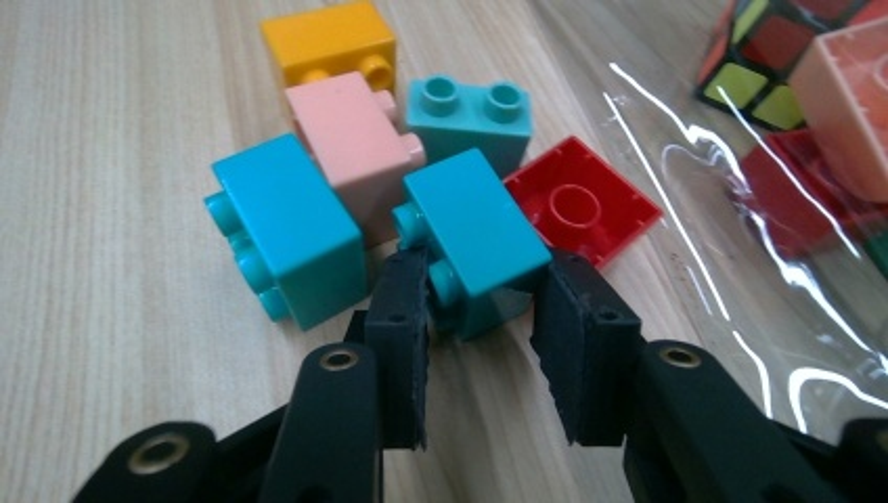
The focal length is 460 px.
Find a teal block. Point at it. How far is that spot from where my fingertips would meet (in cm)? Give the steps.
Where the fingertips would meet: at (479, 286), depth: about 11.2 cm
Teal block: at (285, 223), depth: about 9.0 cm
Forward = object depth - fingertip depth = 9.0 - 11.2 = -2.2 cm
Right of the fingertips: about -4.0 cm
Down from the fingertips: about -1.4 cm
Distance = sqrt(forward^2 + right^2 + down^2) = sqrt((-2.2)^2 + (-4.0)^2 + (-1.4)^2) = 4.8 cm
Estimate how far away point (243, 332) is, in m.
0.111
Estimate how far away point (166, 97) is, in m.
0.144
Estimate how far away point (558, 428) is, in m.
0.107
